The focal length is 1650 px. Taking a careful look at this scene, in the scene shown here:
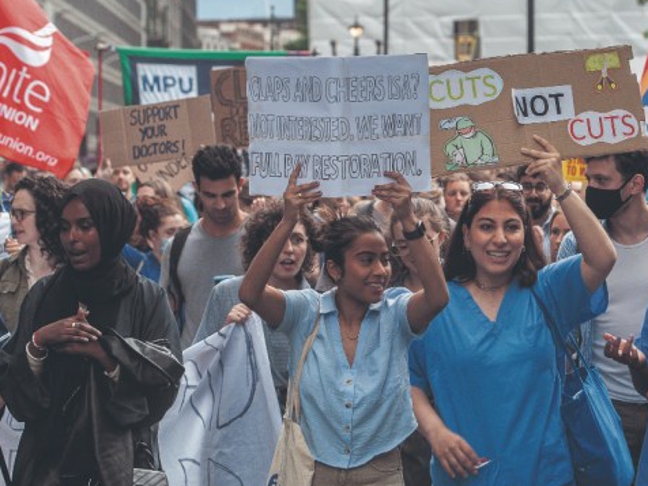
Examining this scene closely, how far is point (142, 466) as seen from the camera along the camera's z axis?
218 inches

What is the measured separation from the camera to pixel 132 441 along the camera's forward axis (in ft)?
17.9

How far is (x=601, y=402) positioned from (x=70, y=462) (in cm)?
177

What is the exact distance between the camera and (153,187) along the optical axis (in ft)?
35.1

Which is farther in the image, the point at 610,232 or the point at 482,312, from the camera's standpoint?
the point at 610,232

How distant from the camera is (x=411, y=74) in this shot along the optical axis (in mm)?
5718

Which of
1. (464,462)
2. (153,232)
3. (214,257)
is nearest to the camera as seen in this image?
(464,462)

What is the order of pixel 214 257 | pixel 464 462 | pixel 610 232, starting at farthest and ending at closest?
pixel 214 257
pixel 610 232
pixel 464 462

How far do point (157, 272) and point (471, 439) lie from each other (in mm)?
4918

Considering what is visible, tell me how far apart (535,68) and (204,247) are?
2.72 meters

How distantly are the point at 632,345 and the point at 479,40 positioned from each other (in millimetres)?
51926

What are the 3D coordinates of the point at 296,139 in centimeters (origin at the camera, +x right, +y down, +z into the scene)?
(-10, -36, 575)

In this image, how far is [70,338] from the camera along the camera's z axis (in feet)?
17.4

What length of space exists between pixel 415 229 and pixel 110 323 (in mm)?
1060

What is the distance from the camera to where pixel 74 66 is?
1115cm

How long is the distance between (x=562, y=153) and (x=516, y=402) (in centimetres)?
97

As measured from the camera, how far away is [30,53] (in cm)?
1097

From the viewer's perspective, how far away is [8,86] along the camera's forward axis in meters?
10.7

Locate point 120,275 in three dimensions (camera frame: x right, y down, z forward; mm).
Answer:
(-681, 109, 5529)

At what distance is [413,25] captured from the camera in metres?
56.7

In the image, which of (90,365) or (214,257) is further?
(214,257)

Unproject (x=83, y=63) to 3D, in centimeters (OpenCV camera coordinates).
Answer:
(-164, -122, 1129)

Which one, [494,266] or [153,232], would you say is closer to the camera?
[494,266]
